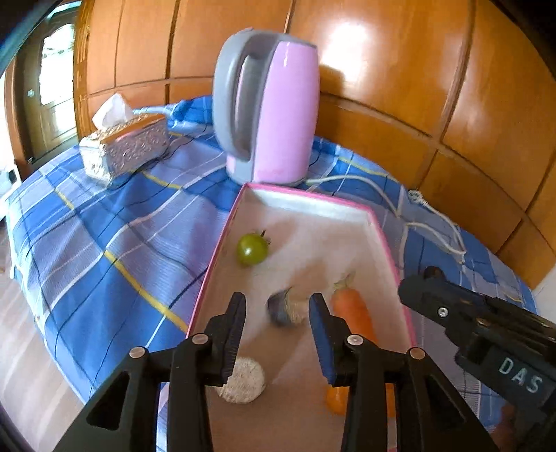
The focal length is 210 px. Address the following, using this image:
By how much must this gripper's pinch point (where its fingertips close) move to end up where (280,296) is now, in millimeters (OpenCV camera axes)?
(4, 11, 48)

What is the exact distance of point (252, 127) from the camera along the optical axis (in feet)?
0.842

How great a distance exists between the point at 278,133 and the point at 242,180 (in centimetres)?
9.5

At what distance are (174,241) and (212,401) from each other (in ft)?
0.577

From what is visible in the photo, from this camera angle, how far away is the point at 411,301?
0.100m

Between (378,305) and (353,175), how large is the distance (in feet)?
1.041

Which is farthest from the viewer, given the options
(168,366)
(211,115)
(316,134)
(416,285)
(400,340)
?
(211,115)

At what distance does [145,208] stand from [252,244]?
0.185 metres

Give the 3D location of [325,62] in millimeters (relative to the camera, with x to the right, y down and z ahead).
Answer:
(109, -395, 335)

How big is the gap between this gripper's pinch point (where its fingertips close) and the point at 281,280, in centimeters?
8.5

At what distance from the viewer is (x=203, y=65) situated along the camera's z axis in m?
0.419

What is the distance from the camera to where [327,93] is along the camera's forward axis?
1.256 feet

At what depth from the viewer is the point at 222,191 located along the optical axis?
31.3 centimetres

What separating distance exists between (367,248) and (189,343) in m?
0.254

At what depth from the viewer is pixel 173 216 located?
0.858 ft

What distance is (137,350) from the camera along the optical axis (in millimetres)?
64

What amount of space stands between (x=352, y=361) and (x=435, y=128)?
510 mm

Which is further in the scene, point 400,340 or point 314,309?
point 400,340

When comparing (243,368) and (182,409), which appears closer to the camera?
(182,409)

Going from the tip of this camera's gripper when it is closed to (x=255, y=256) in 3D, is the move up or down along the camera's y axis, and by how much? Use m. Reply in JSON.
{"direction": "up", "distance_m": 0.021}

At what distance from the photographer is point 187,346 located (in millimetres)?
70

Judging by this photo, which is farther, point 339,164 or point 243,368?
point 339,164

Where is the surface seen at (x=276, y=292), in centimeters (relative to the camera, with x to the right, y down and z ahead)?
(0.1, 4.9, 20.4)

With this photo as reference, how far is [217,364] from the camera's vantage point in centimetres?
6.7

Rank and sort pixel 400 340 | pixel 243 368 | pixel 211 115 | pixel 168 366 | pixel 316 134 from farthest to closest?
pixel 211 115 → pixel 316 134 → pixel 400 340 → pixel 243 368 → pixel 168 366

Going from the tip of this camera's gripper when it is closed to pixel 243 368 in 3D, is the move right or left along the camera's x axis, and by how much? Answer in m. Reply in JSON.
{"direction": "left", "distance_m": 0.022}

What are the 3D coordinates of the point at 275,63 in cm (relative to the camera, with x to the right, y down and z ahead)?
(-0.1, -22.5, 19.9)
